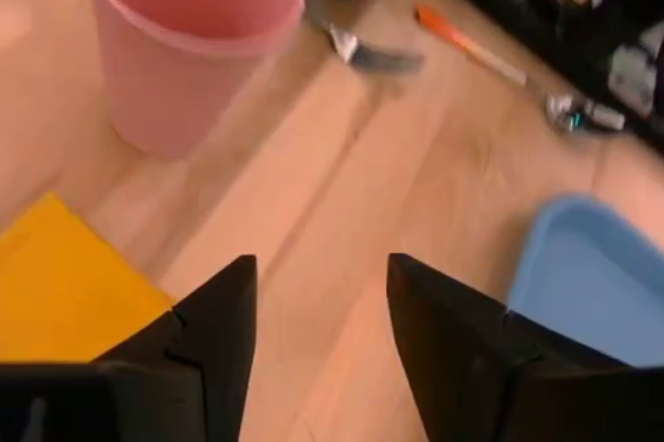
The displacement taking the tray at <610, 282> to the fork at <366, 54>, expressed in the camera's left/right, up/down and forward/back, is 18.0 cm left, 16.6 cm up and 0.0 cm back.
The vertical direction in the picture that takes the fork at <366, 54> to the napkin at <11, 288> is down.
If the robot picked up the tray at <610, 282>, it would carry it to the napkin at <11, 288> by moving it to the left in the frame.
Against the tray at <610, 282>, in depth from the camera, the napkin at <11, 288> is closer.
